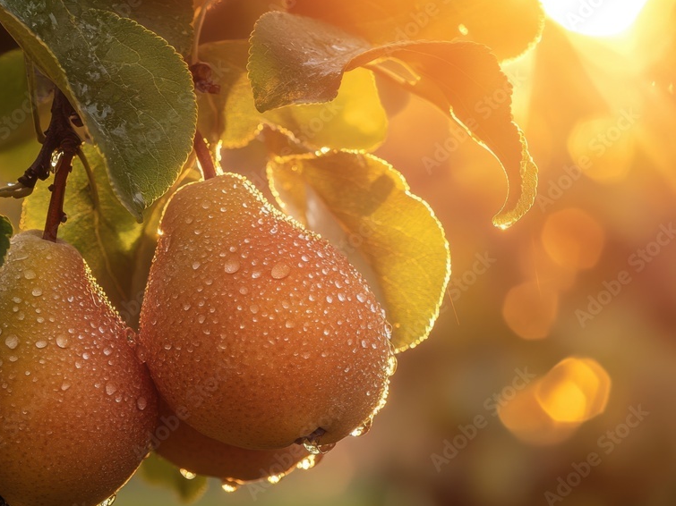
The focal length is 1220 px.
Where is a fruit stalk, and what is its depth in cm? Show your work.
Position in the image: (59, 191)
Endpoints: (48, 240), (70, 141)
Apparent size = √((70 − 48)² + (240 − 141)²) = 101 px
True size ≈ 3.2 cm
Distance = focal length × true size ÷ apparent size = 1220 × 3.2 ÷ 101 = 38.7 cm
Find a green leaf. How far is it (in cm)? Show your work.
Position in the image: (424, 71)
Endpoints: (255, 33), (524, 138)
Apparent size = √((524 − 255)² + (138 − 33)²) = 289 px
True size ≈ 8.5 cm
Distance = focal length × true size ÷ apparent size = 1220 × 8.5 ÷ 289 = 35.9 cm
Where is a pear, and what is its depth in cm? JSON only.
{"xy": [35, 389], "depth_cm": 34.5}
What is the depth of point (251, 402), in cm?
35.3
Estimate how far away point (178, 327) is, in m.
0.359
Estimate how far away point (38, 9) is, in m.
0.329
